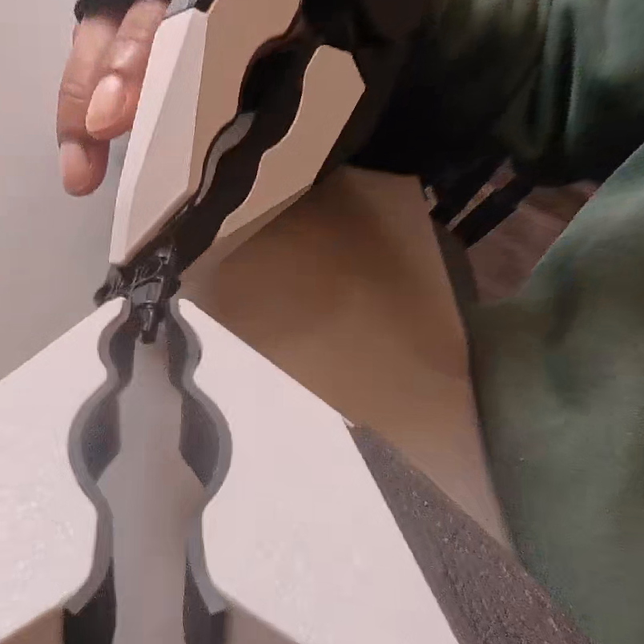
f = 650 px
The small black pin connector at (140,278) is how far from the camera? 15.5 cm.
what is distance of the spot at pixel (221,7) to the camera 16.5 cm.
The spot at pixel (522,449) vs the spot at pixel (6,267): is the first one nearer the camera? No.
From where this photo was taken, how far away is the spot at pixel (277,642)? 6.6 cm.
